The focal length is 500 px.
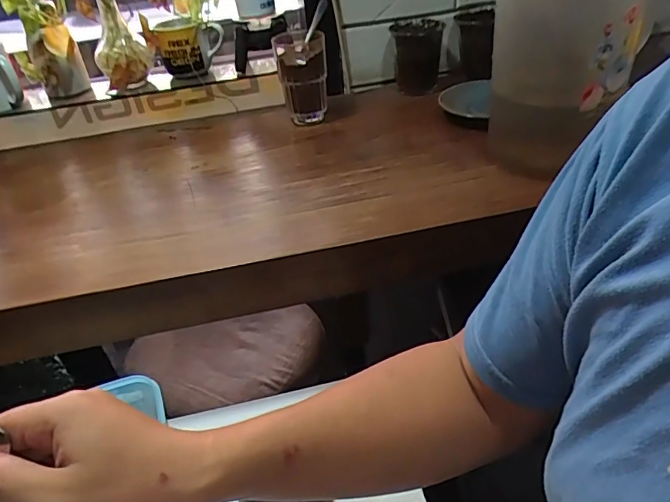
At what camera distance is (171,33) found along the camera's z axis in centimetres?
78.9

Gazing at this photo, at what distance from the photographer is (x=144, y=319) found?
560 millimetres

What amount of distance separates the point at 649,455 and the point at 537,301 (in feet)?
0.35

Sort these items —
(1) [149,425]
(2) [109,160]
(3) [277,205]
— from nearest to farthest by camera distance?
(1) [149,425]
(3) [277,205]
(2) [109,160]

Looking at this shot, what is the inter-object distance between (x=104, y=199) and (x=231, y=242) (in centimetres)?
24.4

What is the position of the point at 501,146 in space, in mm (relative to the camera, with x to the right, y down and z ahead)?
(205, -128, 619)

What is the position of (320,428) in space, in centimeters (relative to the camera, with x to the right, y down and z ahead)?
(-0.9, 11.3, 31.9)

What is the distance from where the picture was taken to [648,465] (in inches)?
8.00

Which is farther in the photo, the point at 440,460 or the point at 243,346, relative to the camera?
the point at 243,346

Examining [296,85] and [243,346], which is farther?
[243,346]

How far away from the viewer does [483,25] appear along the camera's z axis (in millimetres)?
818

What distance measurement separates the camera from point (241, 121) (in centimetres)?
81.7

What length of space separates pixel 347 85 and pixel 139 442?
73.8cm

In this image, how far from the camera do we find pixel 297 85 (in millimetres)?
749

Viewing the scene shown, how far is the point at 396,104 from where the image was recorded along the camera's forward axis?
0.82m

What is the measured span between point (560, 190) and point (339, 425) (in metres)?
0.20

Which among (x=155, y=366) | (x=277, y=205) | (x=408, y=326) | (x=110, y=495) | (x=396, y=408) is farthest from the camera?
(x=408, y=326)

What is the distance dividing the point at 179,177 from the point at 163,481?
19.47 inches

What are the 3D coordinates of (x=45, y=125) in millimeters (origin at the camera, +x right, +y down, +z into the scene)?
(-525, -228, 913)

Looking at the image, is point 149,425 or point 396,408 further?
point 396,408

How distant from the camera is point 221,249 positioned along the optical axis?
54.3cm

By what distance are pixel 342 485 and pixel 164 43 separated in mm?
738

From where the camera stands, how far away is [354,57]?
0.87 metres
